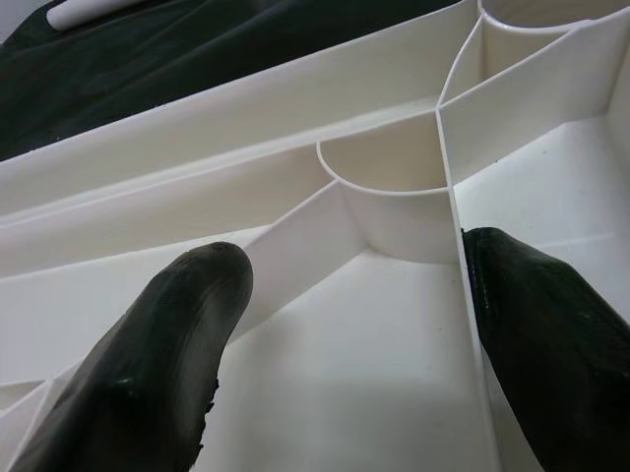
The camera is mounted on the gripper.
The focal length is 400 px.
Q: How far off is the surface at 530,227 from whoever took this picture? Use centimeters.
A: 11.9 centimeters.
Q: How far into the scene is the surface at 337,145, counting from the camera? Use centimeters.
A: 13.7 centimeters.
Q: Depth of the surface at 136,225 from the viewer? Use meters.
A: 0.185 meters.
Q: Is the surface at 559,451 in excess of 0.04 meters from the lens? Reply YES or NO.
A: YES.
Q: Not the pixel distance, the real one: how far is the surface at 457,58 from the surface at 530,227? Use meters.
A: 0.060 meters.
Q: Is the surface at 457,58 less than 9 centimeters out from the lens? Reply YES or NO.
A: NO.
